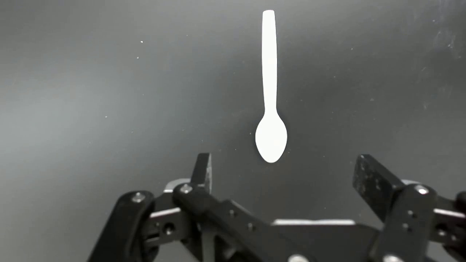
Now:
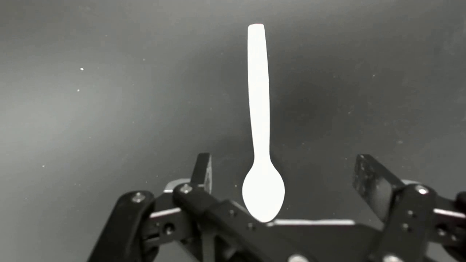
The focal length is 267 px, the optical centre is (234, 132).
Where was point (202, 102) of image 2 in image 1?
[228, 67]
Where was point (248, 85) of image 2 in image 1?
[261, 55]
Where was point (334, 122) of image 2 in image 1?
[323, 84]
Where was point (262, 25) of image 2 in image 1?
[273, 12]
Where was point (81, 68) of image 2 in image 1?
[141, 41]
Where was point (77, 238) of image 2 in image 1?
[126, 176]
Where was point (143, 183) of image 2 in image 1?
[180, 131]
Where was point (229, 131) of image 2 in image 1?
[246, 90]
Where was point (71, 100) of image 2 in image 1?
[132, 66]
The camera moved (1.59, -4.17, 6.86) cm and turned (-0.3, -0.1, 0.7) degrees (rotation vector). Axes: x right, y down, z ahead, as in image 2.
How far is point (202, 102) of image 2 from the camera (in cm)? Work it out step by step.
Match in image 1: (228, 67)
Lens distortion: small
Without the rotation = (228, 67) rotated by (0.3, 0.1, -0.7) degrees = (228, 66)
Shift in y = 66 - 102 = -36 px
Pixels from centre = 66 - 132 = -66 px
Depth = (focal length · move down - pixels from centre · move ahead) / shift = (267 · (-4.17) - (-66) · 6.86) / (-36) = (-1113.39 - (-452.76)) / (-36) = -660.63 / (-36) = 18.4 cm
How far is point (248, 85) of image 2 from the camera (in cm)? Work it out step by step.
Match in image 1: (261, 55)
Lens distortion: small
Without the rotation = (261, 55) rotated by (0.3, 0.1, -0.7) degrees = (261, 53)
Shift in y = 53 - 85 = -32 px
Pixels from centre = 53 - 132 = -79 px
Depth = (focal length · move down - pixels from centre · move ahead) / shift = (267 · (-4.17) - (-79) · 6.86) / (-32) = (-1113.39 - (-541.94)) / (-32) = -571.45 / (-32) = 17.9 cm
